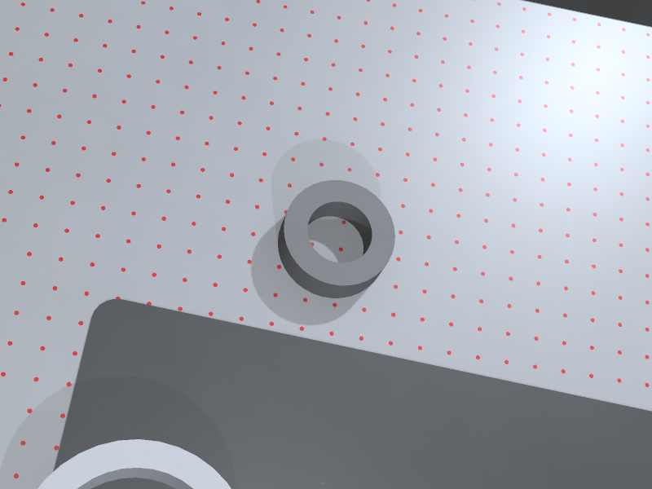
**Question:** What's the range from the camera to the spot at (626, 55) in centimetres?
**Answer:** 67.3 centimetres

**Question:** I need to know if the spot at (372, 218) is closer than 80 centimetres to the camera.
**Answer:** yes

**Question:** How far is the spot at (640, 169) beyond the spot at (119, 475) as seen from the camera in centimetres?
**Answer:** 12.1 centimetres

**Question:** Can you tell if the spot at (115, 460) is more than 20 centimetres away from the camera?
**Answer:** yes

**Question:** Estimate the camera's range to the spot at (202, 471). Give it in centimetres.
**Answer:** 51.9 centimetres

